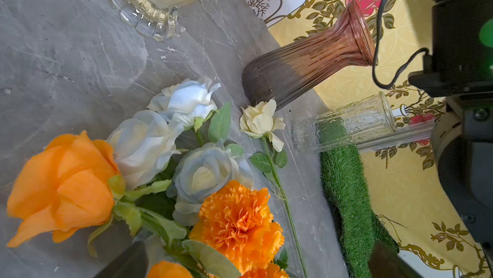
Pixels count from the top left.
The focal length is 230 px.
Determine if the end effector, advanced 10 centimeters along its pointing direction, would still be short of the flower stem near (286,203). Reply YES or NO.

YES

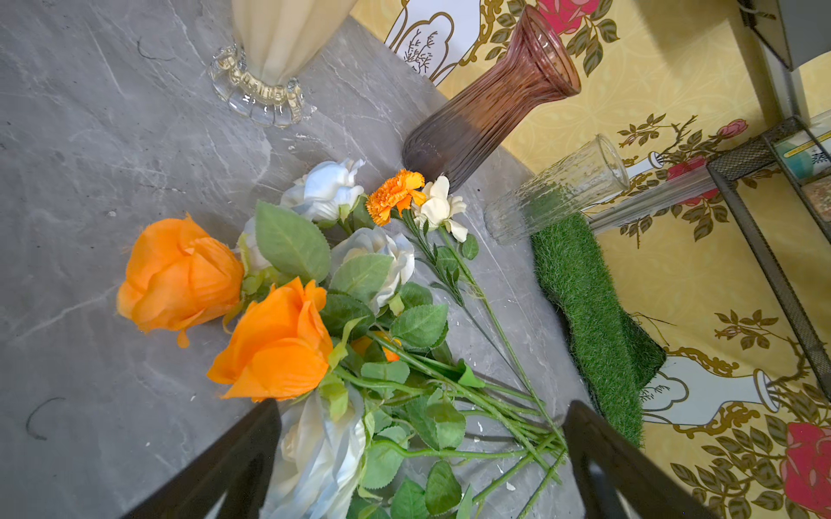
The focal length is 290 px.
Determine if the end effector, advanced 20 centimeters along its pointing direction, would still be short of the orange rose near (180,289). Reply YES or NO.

NO

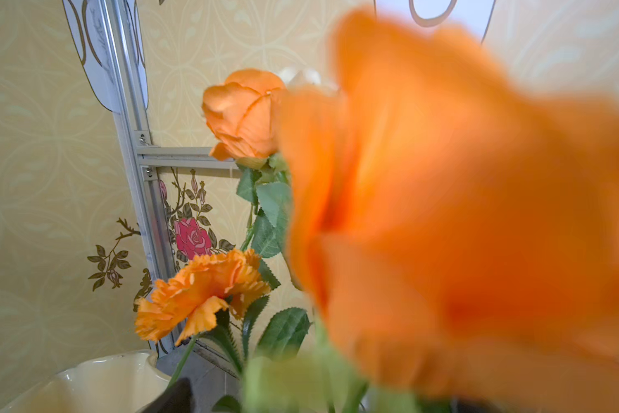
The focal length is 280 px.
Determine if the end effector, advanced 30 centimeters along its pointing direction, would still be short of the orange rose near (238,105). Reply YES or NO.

NO

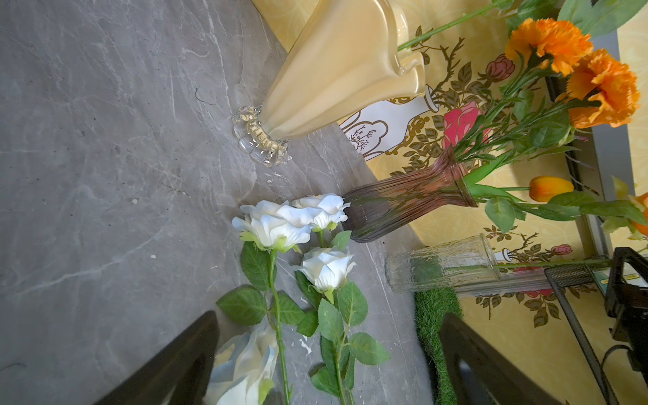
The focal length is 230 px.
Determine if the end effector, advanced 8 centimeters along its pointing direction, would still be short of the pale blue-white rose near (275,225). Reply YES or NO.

YES

